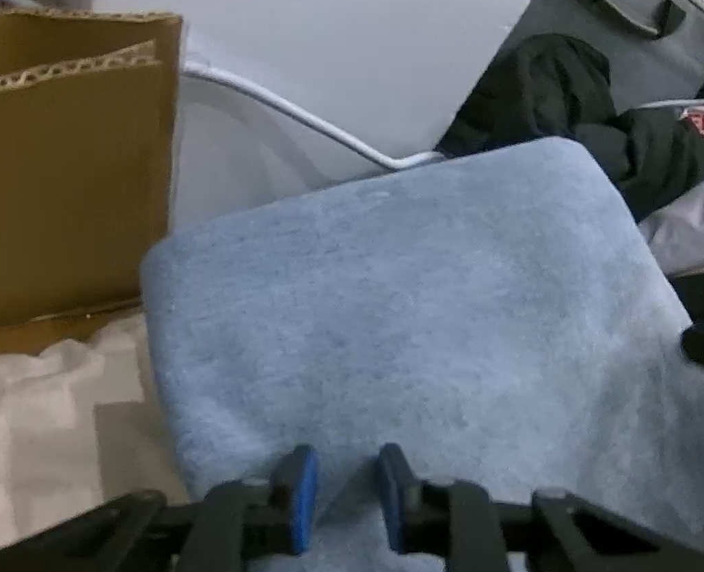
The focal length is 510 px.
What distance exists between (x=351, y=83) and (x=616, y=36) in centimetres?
34.1

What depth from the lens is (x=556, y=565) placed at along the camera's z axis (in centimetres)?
6.7

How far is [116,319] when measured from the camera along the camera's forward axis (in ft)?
0.918

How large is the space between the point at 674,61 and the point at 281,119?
1.498 ft

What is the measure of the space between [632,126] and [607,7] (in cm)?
14.5

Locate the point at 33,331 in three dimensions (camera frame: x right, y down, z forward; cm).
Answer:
(-19.2, 2.4, 25.9)

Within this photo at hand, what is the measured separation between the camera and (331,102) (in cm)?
26.2

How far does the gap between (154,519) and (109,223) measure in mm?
178

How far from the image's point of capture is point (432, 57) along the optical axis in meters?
0.258

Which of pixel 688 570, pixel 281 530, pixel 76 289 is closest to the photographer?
pixel 688 570

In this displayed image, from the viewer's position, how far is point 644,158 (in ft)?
1.140

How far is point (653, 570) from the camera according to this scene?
5.7cm

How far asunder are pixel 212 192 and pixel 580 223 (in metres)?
0.193

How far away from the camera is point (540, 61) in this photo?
371 mm

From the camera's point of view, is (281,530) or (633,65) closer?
(281,530)

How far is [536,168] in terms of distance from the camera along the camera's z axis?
0.200 metres

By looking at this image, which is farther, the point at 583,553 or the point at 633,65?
the point at 633,65

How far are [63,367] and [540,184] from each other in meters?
0.268

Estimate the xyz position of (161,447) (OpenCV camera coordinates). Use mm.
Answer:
(-105, 88, 253)

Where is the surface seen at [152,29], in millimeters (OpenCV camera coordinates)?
(-66, -88, 144)

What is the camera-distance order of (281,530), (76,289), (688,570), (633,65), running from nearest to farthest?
(688,570)
(281,530)
(76,289)
(633,65)

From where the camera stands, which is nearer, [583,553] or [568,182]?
[583,553]

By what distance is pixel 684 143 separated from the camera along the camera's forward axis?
15.94 inches
